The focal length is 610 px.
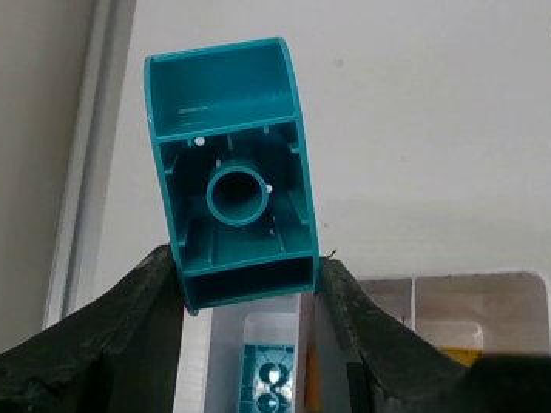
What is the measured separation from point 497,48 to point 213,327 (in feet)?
0.85

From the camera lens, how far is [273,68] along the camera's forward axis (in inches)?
5.45

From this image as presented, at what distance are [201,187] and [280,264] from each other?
26 millimetres

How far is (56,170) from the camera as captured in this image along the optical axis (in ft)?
1.46

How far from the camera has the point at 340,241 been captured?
1.223 ft

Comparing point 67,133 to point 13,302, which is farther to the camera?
point 67,133

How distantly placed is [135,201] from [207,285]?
27.2 cm

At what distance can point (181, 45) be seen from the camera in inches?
17.20

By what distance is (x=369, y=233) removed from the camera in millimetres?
371

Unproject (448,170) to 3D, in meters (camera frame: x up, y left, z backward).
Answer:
(0.023, -0.107, -0.376)

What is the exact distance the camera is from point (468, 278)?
239 mm

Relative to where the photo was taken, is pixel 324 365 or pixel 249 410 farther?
pixel 249 410

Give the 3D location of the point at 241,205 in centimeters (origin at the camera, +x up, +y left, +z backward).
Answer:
(0.0, 0.8, -14.0)

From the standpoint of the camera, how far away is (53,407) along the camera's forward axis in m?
0.06

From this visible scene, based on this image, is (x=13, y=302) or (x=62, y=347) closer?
(x=62, y=347)

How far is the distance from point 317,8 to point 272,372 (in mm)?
257

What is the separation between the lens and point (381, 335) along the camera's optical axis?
0.09 m
